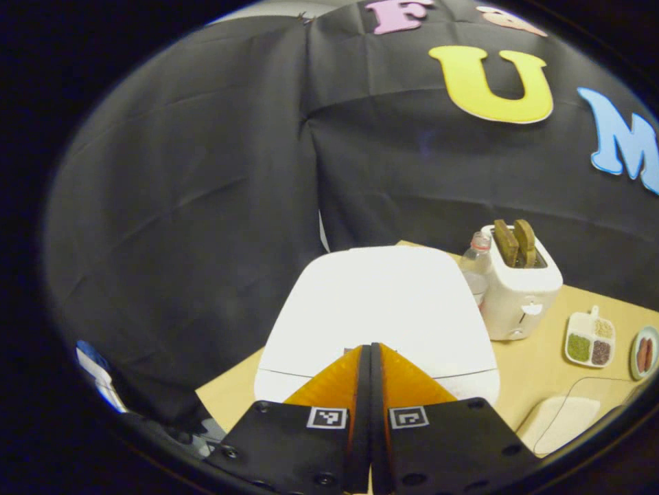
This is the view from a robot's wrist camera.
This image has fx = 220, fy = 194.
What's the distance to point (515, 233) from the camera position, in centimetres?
I'd estimate 33.5 centimetres.

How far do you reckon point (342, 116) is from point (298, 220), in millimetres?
They're about 488 millimetres apart.

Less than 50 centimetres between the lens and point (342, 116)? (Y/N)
N

